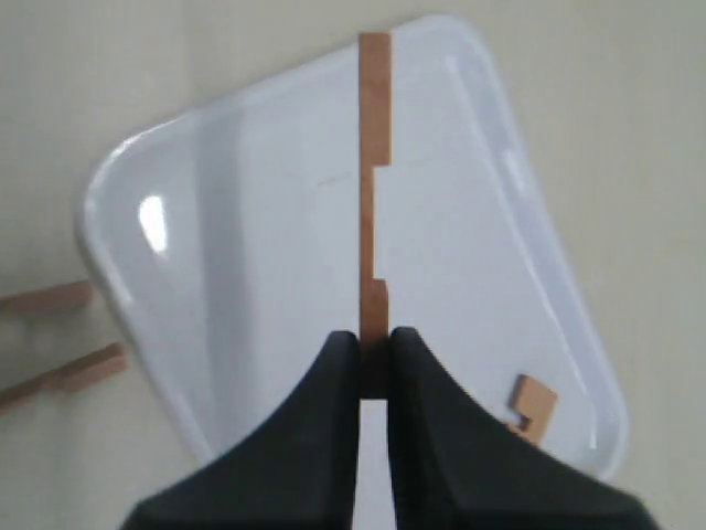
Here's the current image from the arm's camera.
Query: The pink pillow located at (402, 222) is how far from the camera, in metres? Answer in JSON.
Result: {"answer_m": null}
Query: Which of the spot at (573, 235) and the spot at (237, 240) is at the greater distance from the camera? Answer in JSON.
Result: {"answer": "spot at (573, 235)"}
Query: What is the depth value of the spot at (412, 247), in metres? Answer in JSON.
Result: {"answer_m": 0.257}
